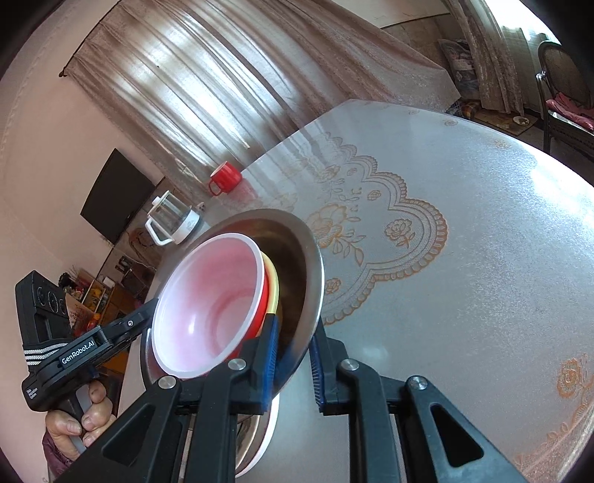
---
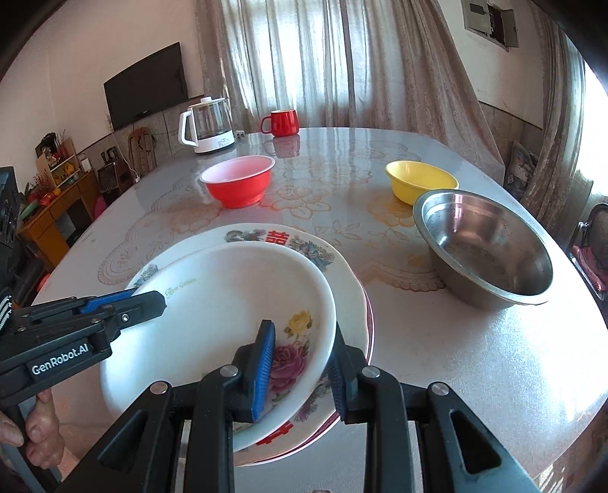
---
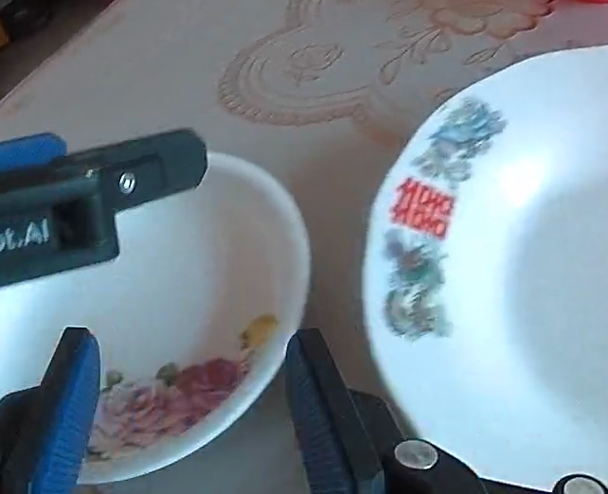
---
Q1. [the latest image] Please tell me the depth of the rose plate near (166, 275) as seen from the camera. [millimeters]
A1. 238 mm

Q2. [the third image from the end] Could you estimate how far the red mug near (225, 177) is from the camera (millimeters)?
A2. 709 mm

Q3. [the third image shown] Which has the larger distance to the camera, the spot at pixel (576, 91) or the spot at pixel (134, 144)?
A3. the spot at pixel (576, 91)

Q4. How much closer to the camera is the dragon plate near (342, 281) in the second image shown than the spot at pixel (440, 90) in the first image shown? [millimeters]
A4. 956 mm

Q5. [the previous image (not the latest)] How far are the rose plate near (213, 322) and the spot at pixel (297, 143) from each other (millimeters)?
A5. 581 mm

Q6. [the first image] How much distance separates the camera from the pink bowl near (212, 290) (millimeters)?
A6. 192 mm

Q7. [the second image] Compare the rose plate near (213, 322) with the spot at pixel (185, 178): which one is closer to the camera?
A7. the rose plate near (213, 322)

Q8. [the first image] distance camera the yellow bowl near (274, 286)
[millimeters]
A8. 130 mm

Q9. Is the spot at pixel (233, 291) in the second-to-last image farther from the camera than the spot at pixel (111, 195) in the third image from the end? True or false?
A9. false

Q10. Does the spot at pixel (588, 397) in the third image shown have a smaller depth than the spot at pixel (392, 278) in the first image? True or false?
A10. true

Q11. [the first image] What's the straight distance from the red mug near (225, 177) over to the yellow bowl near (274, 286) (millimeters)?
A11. 682 mm

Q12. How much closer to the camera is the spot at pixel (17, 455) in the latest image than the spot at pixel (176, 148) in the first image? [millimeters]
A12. 1518 mm

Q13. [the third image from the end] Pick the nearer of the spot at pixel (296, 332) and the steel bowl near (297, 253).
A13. the spot at pixel (296, 332)

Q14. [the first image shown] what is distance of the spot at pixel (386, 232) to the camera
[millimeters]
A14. 239 mm

